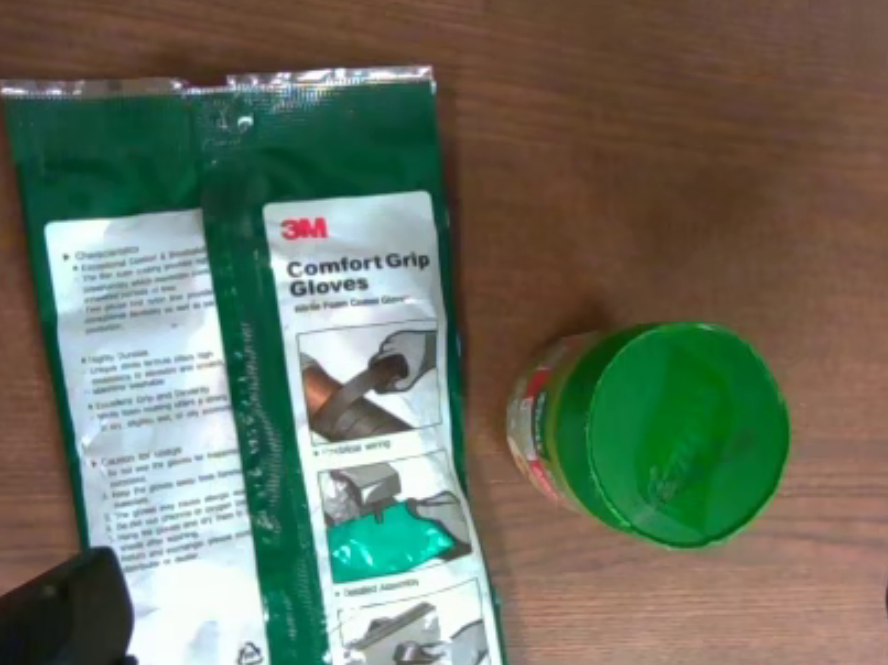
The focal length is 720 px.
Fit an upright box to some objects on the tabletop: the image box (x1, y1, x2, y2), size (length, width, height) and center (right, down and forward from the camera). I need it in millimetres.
- green-lidded container: [507, 324, 789, 548]; [68, 62, 85]; [60, 32, 241] mm

